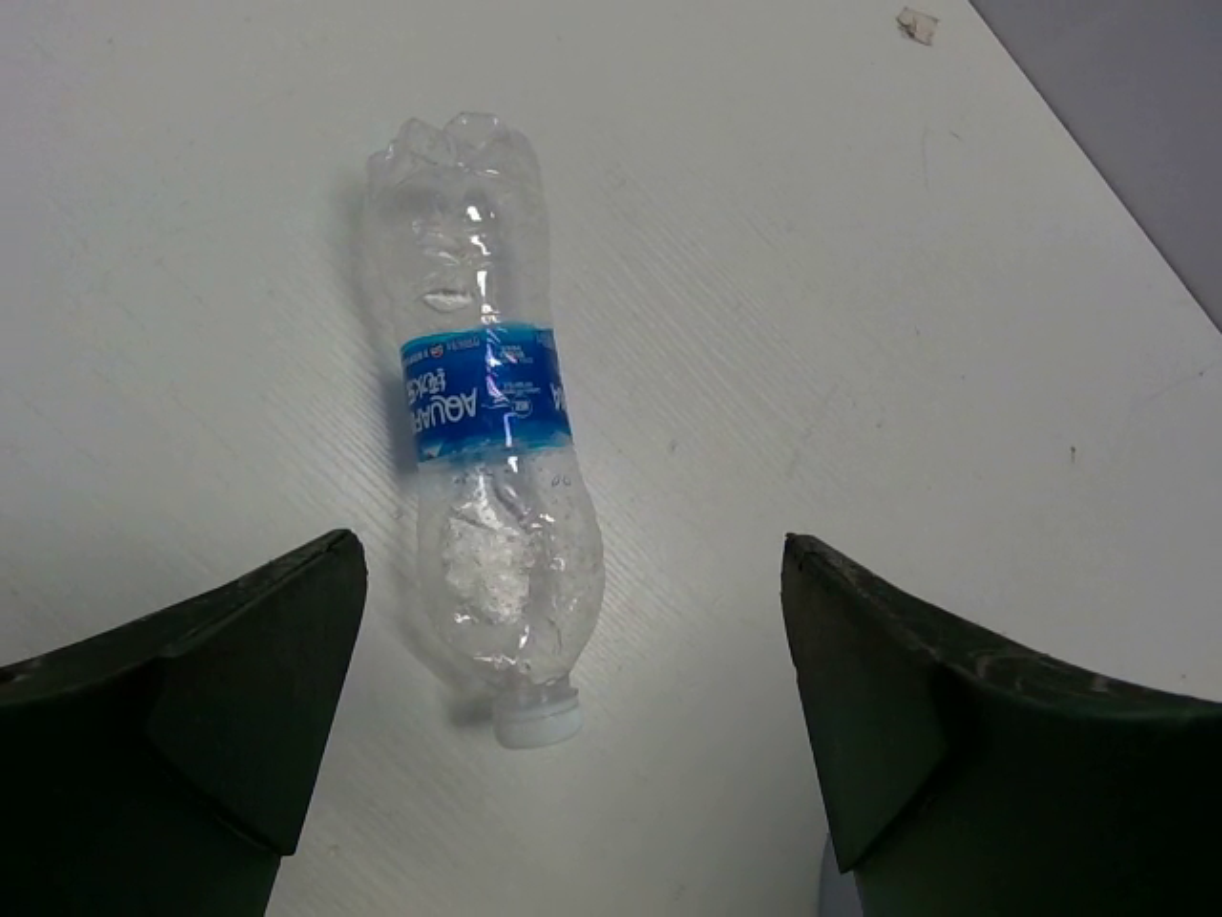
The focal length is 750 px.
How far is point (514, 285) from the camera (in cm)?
26.4
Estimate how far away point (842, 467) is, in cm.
37.2
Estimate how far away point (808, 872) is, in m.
0.334
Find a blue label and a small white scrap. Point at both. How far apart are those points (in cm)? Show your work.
Blue label: at (485, 390), depth ~ 24.9 cm
Small white scrap: at (923, 33), depth ~ 43.3 cm
Gap in the image plane ~ 32.2 cm
Depth gap = 43.3 - 24.9 = 18.4 cm
Straight-line distance = sqrt(gap in the image plane**2 + depth gap**2) = sqrt(32.2**2 + 18.4**2) = 37.1 cm
